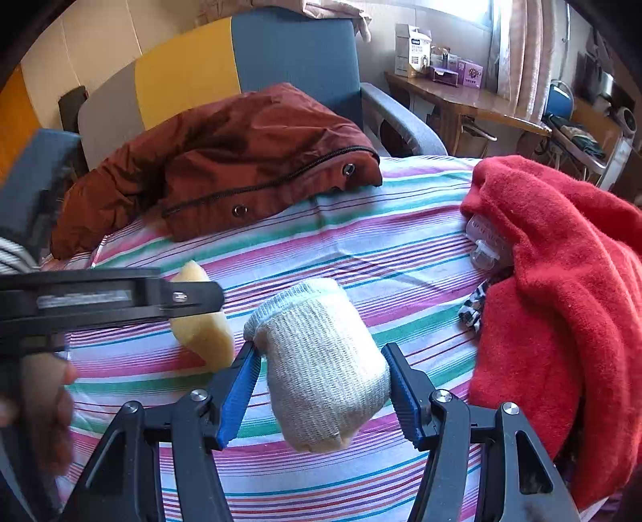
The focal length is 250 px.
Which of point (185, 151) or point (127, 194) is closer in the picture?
point (185, 151)

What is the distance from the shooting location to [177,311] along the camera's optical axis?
108mm

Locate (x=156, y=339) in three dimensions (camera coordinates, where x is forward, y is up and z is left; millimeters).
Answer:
(195, -56, 157)

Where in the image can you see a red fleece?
(561, 281)

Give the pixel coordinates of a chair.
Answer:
[297,56]

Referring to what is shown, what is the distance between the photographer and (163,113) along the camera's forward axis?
55.6 cm

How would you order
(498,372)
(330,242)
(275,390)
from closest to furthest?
(275,390), (498,372), (330,242)

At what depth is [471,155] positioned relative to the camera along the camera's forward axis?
2.402 ft

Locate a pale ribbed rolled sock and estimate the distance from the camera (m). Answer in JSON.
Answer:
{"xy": [321, 361], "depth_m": 0.093}

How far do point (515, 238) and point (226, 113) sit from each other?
1.092 feet

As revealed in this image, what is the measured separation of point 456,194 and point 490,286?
0.463ft

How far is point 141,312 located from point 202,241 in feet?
0.67

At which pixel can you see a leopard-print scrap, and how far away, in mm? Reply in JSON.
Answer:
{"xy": [474, 308], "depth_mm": 175}

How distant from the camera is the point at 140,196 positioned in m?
0.29

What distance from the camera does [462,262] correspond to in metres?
0.21

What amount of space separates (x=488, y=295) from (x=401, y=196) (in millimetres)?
153

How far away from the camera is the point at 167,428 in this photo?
0.198 feet

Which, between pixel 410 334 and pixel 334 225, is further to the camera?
pixel 334 225

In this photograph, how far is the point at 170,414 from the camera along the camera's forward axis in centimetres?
6.7

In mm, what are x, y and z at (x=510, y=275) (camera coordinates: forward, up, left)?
(177, 5, -175)

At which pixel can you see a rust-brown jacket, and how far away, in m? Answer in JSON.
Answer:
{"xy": [240, 160], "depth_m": 0.249}

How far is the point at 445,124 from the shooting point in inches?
21.36

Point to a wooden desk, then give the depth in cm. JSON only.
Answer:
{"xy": [461, 96], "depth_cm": 51.2}
